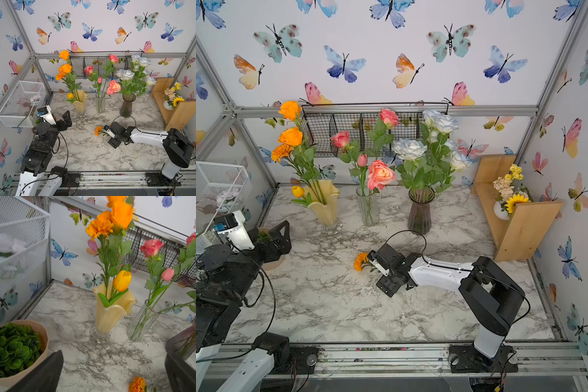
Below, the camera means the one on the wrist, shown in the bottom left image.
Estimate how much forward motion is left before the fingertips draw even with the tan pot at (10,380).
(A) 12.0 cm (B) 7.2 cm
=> B
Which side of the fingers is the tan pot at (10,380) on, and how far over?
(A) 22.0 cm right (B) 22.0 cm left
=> B
